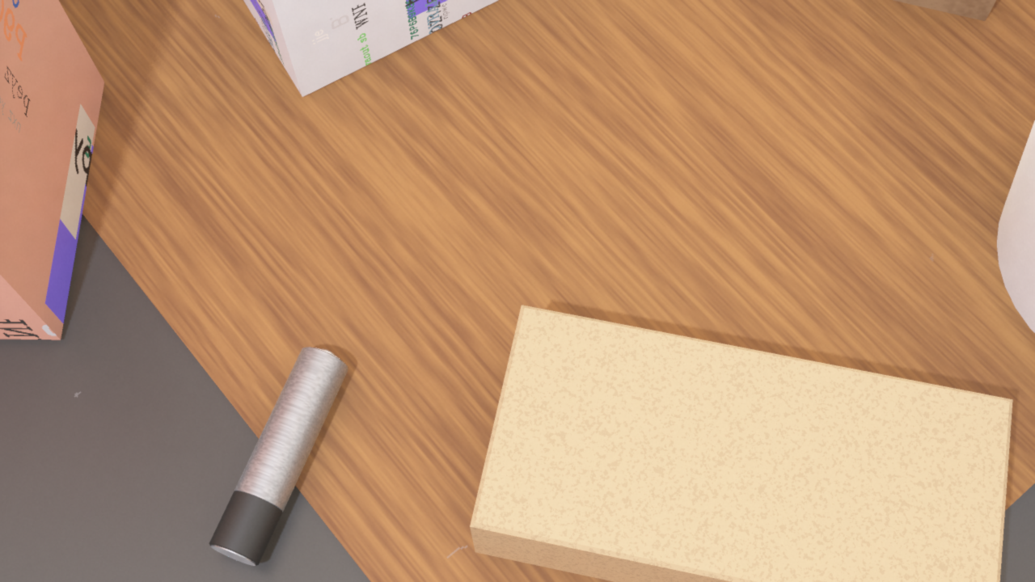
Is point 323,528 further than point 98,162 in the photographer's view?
No

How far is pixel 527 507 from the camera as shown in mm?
240

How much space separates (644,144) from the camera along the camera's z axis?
11.68 inches

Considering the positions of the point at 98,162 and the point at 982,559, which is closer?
the point at 982,559

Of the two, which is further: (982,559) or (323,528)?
(323,528)

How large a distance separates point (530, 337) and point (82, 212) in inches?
4.33

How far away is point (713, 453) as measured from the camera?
0.799 ft

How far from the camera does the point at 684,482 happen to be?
0.792 feet

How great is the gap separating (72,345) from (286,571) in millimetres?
69

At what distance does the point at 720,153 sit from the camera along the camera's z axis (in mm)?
295

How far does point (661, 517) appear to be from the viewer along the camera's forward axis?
0.783 feet

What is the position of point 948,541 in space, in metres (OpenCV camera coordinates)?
(0.078, 0.045, 0.236)

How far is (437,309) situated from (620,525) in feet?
0.223

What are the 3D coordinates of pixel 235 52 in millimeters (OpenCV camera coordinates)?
(-66, -56, 308)

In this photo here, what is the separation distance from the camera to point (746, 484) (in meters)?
0.241

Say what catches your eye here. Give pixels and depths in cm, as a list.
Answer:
- battery (279, 456): 25.8 cm

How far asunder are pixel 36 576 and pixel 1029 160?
0.211m

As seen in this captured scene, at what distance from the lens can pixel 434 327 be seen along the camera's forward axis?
280 millimetres
